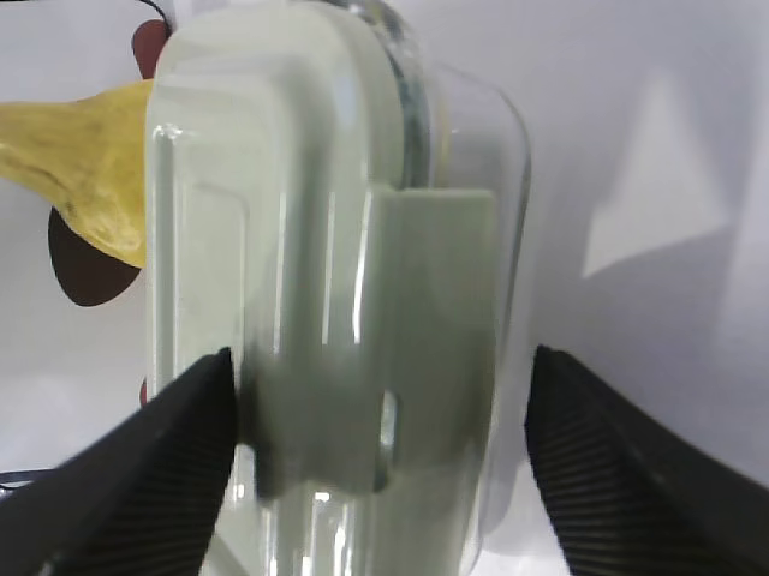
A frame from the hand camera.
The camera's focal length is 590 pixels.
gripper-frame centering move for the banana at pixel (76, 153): left by 110 mm / up by 21 mm
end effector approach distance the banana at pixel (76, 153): 120 mm
